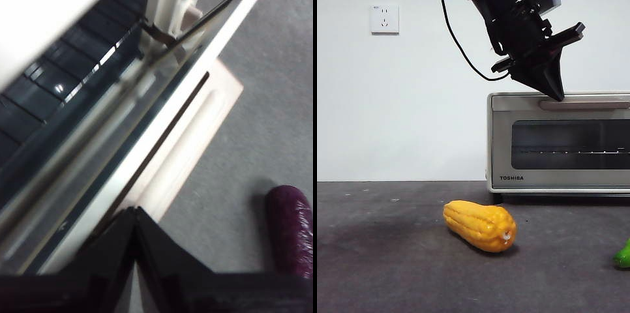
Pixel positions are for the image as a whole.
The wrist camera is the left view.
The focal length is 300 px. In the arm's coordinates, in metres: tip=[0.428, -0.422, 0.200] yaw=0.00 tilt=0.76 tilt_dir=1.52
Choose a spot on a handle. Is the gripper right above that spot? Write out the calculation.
Handle: pixel (194, 137)
Going straight down, the gripper lands at: (127, 259)
Error right in the image: about 0.032 m
Error up in the image: about 0.052 m
Image right, in the arm's axes = (cos(yaw), sin(yaw)) = (cos(0.00), sin(0.00)) = (1.000, 0.000)
Image up, in the arm's axes = (-sin(yaw), cos(yaw)) = (0.000, 1.000)
Move = error right * image right + error up * image up = 0.032 * (1.000, 0.000) + 0.052 * (0.000, 1.000) = (0.032, 0.052) m
New position = tip + move = (0.428, -0.422) + (0.032, 0.052) = (0.460, -0.370) m
Distance to move = sqrt(0.032^2 + 0.052^2) = 0.061 m
Lined up (within 0.02 m)? 0.061 >= 0.02, so no
